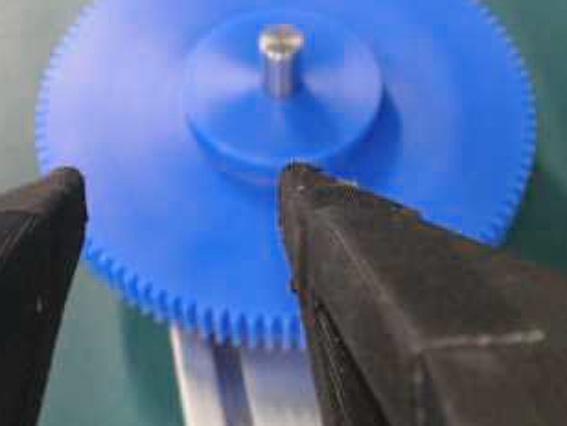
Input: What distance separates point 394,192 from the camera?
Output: about 0.341 m
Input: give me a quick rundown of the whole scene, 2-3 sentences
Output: A large blue toothed gear with a raised round center fills most of the view, with a metal pin sticking up through its middle. Two black gripper fingers reach in from the lower left and lower right. Below the gear there's a silver metal rail, all over a dark green surface.
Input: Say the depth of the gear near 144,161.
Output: about 0.349 m
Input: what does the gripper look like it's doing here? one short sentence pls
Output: It seems to be placing or picking up a blue plastic gear on a metal shaft.
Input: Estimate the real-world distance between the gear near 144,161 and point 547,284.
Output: about 0.253 m
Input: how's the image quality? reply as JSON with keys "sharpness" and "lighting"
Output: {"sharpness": "soft, low resolution", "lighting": "bright enough to see clearly"}
